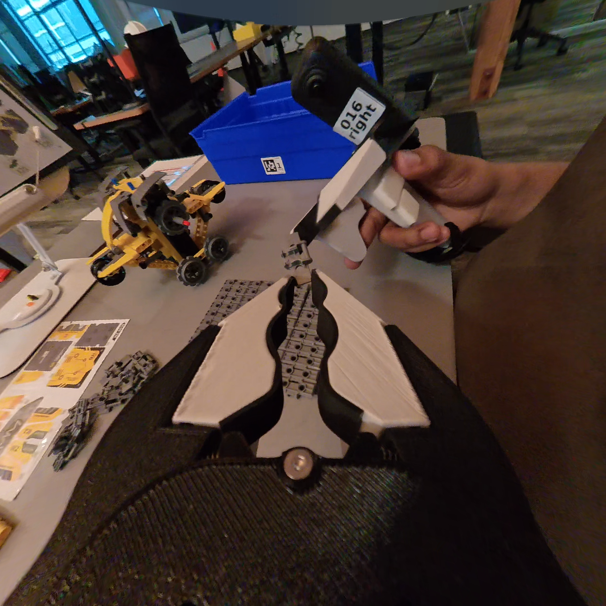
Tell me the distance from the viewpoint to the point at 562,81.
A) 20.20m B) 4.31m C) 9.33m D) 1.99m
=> D
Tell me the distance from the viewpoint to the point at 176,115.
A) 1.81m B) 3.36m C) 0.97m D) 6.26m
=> A
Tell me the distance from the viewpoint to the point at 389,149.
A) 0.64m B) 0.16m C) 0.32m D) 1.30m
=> B
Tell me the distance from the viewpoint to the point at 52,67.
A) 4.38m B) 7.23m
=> A
